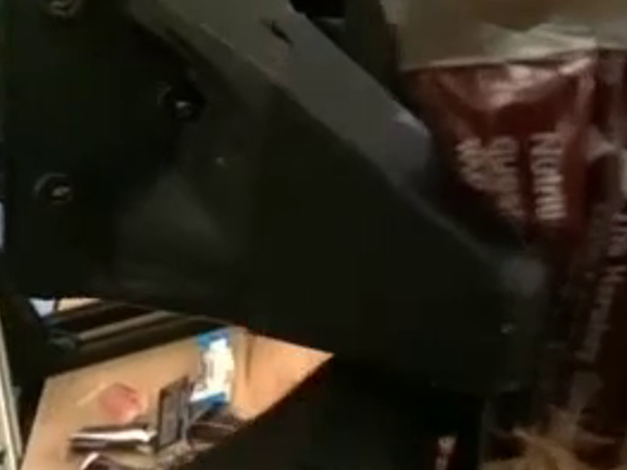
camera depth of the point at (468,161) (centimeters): 8
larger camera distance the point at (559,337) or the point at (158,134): point at (158,134)
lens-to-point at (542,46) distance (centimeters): 7
